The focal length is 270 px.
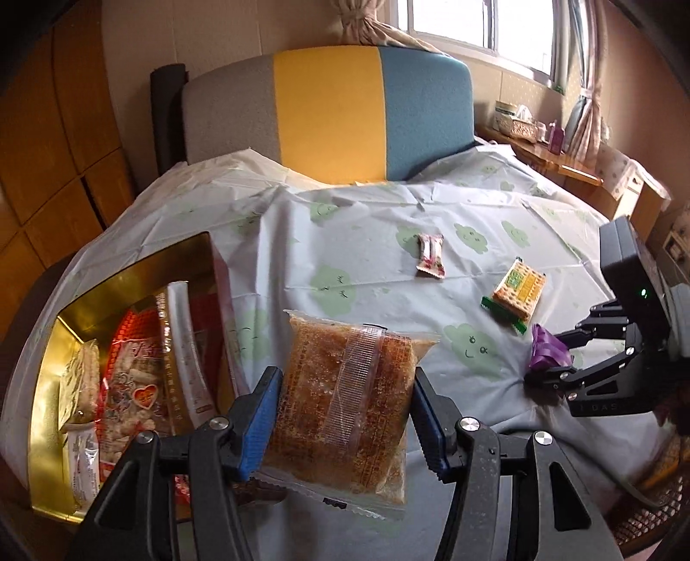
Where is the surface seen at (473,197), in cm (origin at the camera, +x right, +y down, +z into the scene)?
(24.2, -19.2, 42.1)

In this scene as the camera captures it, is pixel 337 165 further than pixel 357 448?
Yes

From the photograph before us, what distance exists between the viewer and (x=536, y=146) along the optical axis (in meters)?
0.825

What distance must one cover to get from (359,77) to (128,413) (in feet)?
3.388

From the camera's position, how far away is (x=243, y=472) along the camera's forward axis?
0.192ft

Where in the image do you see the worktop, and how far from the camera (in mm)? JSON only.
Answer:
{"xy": [301, 241], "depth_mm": 315}

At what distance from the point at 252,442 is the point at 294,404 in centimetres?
3.0

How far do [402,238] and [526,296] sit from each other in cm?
17.1

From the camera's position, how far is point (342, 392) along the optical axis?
0.098 metres

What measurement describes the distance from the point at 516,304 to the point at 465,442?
22.1 centimetres

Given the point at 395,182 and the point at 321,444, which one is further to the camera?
the point at 395,182

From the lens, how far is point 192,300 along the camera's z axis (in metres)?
0.236

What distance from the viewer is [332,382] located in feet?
0.329

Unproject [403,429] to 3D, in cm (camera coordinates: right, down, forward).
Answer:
(2.4, 5.0, 9.3)

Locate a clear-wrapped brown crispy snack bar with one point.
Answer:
[347,401]

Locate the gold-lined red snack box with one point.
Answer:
(47,370)

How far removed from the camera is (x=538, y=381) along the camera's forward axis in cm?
17.5

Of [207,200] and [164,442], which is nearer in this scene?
[164,442]

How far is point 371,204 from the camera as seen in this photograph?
1.248 ft

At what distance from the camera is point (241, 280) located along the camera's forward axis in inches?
10.80
